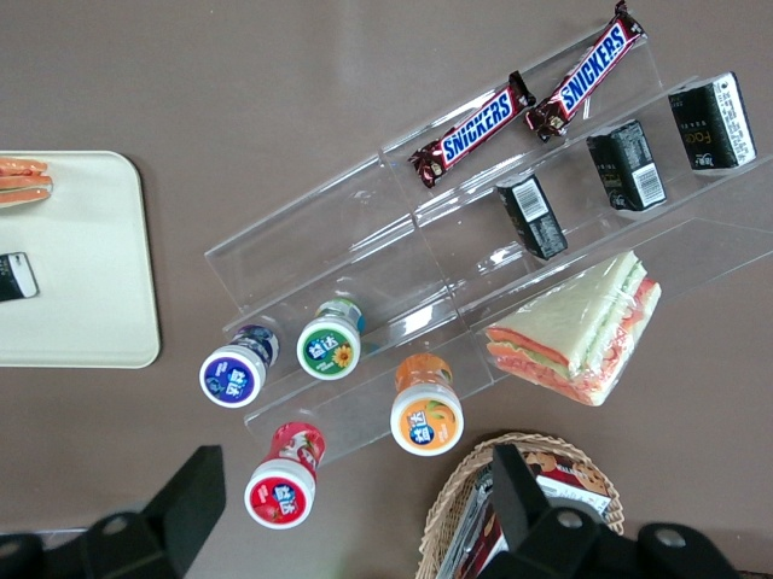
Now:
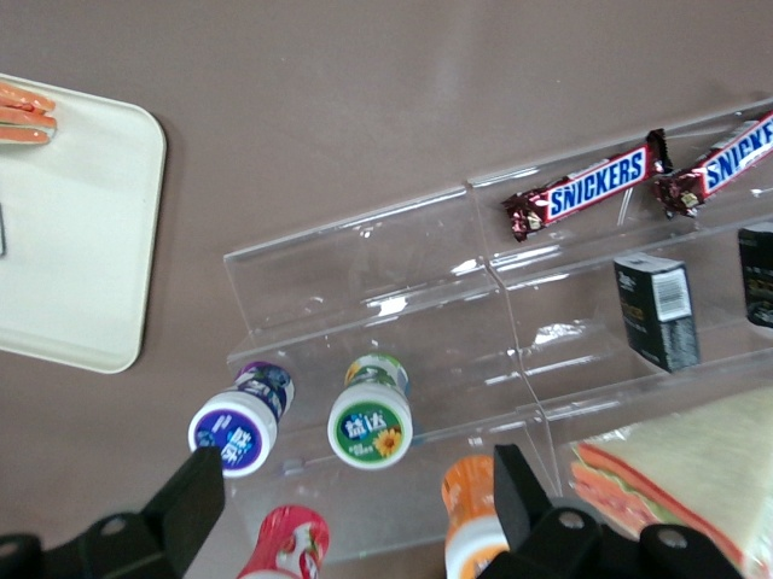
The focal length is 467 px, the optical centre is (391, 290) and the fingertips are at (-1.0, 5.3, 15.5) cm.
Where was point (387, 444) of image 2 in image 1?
[342, 358]
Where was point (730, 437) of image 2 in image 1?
[580, 293]
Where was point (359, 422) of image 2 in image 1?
[318, 346]
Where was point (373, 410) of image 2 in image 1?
[326, 335]
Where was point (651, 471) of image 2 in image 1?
[526, 329]
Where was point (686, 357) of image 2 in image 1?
[555, 245]
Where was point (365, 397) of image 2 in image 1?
[319, 326]
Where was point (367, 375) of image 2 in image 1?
[324, 314]
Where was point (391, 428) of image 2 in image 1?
[343, 345]
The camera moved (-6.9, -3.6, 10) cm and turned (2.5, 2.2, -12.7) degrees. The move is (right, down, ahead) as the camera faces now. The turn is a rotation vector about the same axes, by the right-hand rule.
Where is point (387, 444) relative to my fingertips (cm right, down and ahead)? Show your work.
In image 1: (342, 358)
Lens distortion: small
With the camera's turn undone = (342, 358) rotated by (-2.5, -2.2, 12.7) degrees = (307, 365)
Shift in x = 307 - 387 = -80 px
Pixels from centre = 307 - 391 = -84 px
Depth = (focal length × move right - pixels from centre × move ahead) / shift = (467 × (-6.9) - (-84) × 10) / (-80) = (-3222.3 - (-840)) / (-80) = -2382.3 / (-80) = 29.8 cm
Right of the camera = (x - centre x) × depth / focal length = (387 - 391) × 29.8 / 467 = -0.3 cm
Down from the camera = (y - centre y) × depth / focal length = (444 - 290) × 29.8 / 467 = 9.8 cm
Offset = (right, down, depth) - fingertips = (-0.3, 9.8, 29.8) - (-1.0, 5.3, 15.5) = (0.7, 4.5, 14.3) cm
Between the fingers? no
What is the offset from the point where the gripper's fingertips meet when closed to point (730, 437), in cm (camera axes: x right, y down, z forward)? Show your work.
In image 1: (580, 293)
Lens distortion: small
With the camera's turn undone = (580, 293) rotated by (-2.5, -2.2, 12.7) degrees = (553, 352)
Shift in x = 553 - 730 = -177 px
Pixels from centre = 553 - 391 = 162 px
Depth = (focal length × move right - pixels from centre × move ahead) / shift = (467 × (-6.9) - 162 × 10) / (-177) = (-3222.3 - 1620) / (-177) = -4842.3 / (-177) = 27.4 cm
Right of the camera ≈ 20.1 cm
Down from the camera ≈ 8.7 cm
Offset = (right, down, depth) - fingertips = (20.1, 8.7, 27.4) - (-1.0, 5.3, 15.5) = (21.1, 3.4, 11.9) cm
Between the fingers? no
